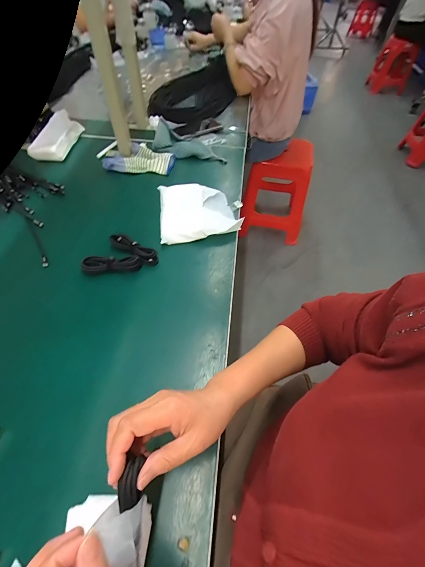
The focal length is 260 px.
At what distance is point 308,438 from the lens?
217 mm

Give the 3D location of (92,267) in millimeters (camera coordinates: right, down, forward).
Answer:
(-222, -29, 479)

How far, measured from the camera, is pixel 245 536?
0.910 ft

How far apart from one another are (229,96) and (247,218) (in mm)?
635

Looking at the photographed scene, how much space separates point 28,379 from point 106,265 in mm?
223

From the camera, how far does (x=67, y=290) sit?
49.2cm

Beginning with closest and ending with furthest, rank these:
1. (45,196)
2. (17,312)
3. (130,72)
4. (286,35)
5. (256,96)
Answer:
(17,312), (45,196), (130,72), (286,35), (256,96)

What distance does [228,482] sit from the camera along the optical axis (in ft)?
1.295

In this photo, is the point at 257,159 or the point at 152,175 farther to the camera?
the point at 257,159

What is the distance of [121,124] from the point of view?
2.200ft

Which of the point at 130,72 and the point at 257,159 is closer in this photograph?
the point at 130,72

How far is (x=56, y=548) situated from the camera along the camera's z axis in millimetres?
196

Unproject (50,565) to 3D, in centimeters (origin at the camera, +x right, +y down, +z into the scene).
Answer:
(-11.6, 20.2, 18.6)

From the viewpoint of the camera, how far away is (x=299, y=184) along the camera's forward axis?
4.563 feet

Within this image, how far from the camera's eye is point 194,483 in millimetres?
310

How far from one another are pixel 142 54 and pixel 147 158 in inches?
38.53

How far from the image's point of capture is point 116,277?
0.523 m

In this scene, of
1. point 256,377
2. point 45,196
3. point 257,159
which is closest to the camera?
point 256,377

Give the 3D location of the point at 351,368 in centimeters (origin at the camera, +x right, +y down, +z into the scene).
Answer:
(12.9, 7.9, 24.1)

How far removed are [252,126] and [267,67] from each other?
0.930 ft

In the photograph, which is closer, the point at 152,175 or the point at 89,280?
the point at 89,280

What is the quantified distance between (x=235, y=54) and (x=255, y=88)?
0.132 metres

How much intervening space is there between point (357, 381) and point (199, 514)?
9.38 inches
